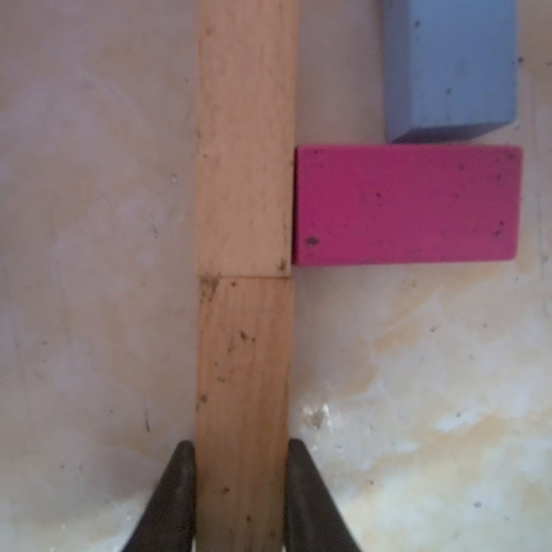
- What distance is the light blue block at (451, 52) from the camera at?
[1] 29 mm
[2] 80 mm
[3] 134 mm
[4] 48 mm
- [2]
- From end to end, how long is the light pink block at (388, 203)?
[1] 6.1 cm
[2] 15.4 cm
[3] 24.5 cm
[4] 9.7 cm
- [1]
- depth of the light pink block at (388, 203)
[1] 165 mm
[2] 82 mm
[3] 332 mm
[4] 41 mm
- [2]
